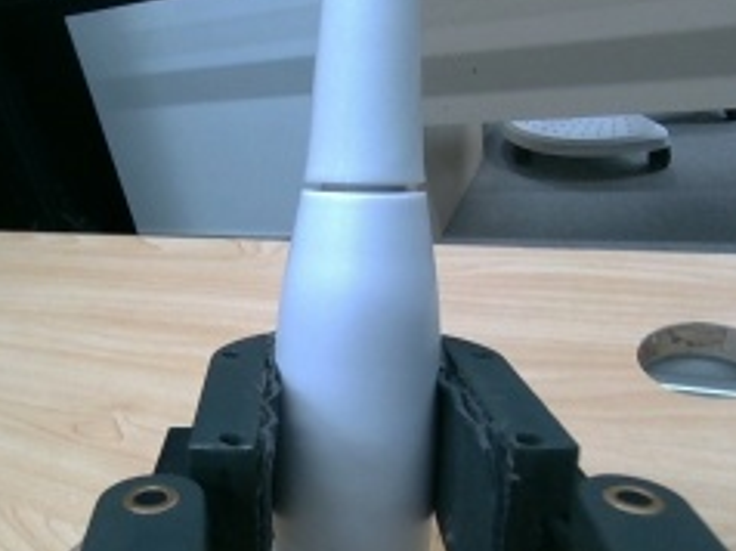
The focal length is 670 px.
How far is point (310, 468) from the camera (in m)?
0.09
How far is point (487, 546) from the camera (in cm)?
7.7
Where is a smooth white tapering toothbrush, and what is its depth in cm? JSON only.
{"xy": [360, 301], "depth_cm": 8.6}
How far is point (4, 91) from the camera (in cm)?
136.7
